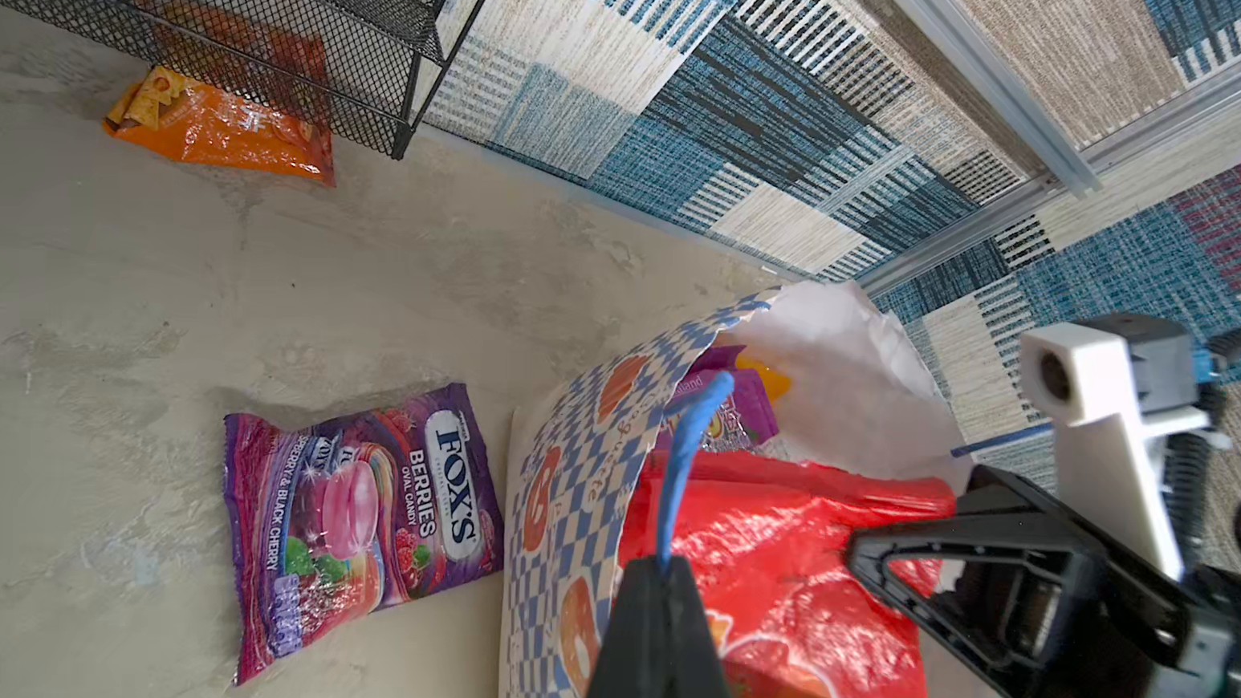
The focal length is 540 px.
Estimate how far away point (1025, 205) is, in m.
0.797
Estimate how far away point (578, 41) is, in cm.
52.5
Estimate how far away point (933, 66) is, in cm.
59.9
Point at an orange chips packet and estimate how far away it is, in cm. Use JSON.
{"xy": [224, 131], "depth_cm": 40.0}
